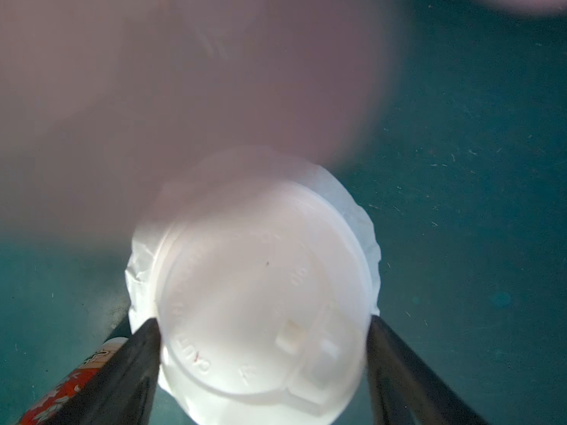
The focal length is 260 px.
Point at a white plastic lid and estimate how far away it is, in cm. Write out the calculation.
Position in the image: (260, 269)
Opposite edges: (156, 306), (373, 306)
Apparent size = 373 - 156 = 217 px
True size ≈ 7.8 cm
Depth = focal length · true size / apparent size = 260 · 7.8 / 217 = 9.3 cm
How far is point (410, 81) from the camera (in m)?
0.27
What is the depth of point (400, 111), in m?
0.28
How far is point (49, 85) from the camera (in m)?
0.29
